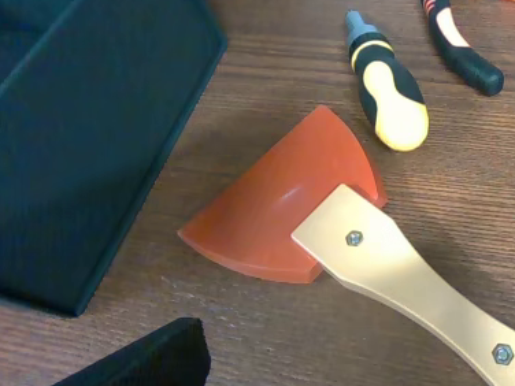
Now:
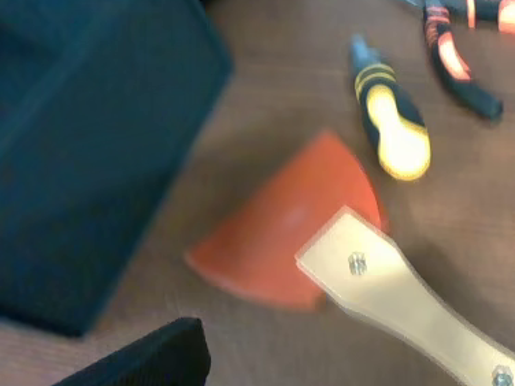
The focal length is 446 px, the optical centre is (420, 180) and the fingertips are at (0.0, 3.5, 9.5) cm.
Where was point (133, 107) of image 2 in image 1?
[122, 80]
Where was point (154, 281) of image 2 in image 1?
[148, 257]
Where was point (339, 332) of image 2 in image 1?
[337, 308]
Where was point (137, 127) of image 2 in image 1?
[128, 102]
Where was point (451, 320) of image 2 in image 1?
[450, 294]
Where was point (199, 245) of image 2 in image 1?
[193, 221]
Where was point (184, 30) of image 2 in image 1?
[173, 0]
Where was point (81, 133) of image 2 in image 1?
[67, 106]
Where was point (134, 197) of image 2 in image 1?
[129, 177]
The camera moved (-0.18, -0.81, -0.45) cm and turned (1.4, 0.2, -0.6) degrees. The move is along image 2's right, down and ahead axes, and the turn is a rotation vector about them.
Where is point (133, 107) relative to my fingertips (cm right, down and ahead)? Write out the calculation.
In image 1: (122, 80)
Lens distortion: small
Without the rotation = (122, 80) rotated by (-1.4, -0.2, 0.6) degrees = (122, 88)
Parallax in y = 88 - 107 = -19 px
Pixels from centre = 88 - 180 = -92 px
Depth = (focal length * move down - pixels from centre * move ahead) / parallax = (446 * (-0.81) - (-92) * (-0.45)) / (-19) = (-361.26 - 41.4) / (-19) = -402.66 / (-19) = 21.2 cm
Right of the camera ≈ -13.8 cm
Down from the camera ≈ -3.5 cm
Offset = (right, down, depth) - fingertips = (-13.8, -3.5, 21.2) - (0.0, 3.5, 9.5) = (-13.8, -7.0, 11.7) cm
Would closing now pinch that exact spot? no
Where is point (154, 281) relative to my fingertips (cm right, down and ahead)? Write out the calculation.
In image 1: (148, 257)
Lens distortion: small
Without the rotation = (148, 257) rotated by (-1.4, -0.2, 0.6) degrees = (144, 266)
Parallax in y = 266 - 281 = -15 px
Pixels from centre = 266 - 180 = 86 px
Depth = (focal length * move down - pixels from centre * move ahead) / parallax = (446 * (-0.81) - 86 * (-0.45)) / (-15) = (-361.26 - (-38.7)) / (-15) = -322.56 / (-15) = 21.5 cm
Right of the camera ≈ -13.0 cm
Down from the camera ≈ 4.9 cm
Offset = (right, down, depth) - fingertips = (-13.0, 4.9, 21.5) - (0.0, 3.5, 9.5) = (-13.0, 1.4, 12.0) cm
Would closing now pinch that exact spot? no
